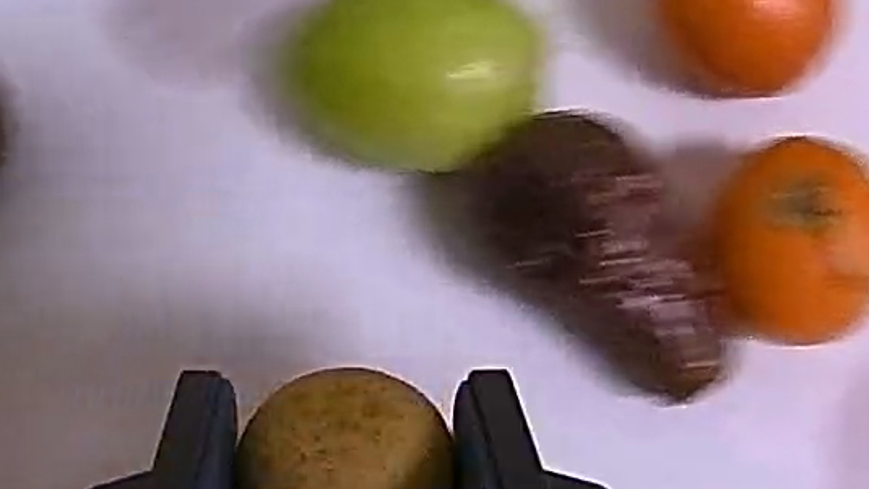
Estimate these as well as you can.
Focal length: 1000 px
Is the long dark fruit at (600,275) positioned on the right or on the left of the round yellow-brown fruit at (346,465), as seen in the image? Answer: right
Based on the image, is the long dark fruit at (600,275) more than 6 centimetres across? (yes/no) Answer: No.
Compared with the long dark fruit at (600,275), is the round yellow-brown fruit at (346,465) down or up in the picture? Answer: down
